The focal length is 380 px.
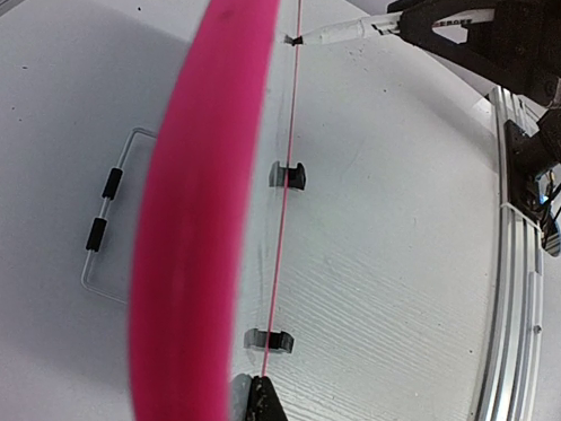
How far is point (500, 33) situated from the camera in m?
0.160

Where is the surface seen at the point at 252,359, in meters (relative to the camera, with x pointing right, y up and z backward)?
(-0.021, -0.118, -0.288)

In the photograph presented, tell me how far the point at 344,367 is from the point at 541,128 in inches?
18.43

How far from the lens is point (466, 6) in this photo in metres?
0.150

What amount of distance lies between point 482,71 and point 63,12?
44.7cm

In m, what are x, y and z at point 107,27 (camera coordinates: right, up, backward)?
(-0.198, 0.214, -0.381)

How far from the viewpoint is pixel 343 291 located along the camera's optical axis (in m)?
0.349

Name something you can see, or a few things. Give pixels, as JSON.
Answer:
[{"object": "wire stand", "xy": [104, 213]}]

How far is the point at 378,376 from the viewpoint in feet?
1.064

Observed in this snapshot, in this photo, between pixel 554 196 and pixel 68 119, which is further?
pixel 554 196

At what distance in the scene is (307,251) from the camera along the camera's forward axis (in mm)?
353

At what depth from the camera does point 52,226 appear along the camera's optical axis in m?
0.271

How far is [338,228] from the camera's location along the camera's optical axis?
37.7 cm

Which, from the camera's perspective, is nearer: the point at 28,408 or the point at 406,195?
the point at 28,408

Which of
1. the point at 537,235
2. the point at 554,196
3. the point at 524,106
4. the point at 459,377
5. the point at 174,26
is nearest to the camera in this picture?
the point at 459,377

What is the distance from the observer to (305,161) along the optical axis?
39.9 cm

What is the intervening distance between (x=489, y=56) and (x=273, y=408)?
189 millimetres

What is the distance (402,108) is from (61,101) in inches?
17.01
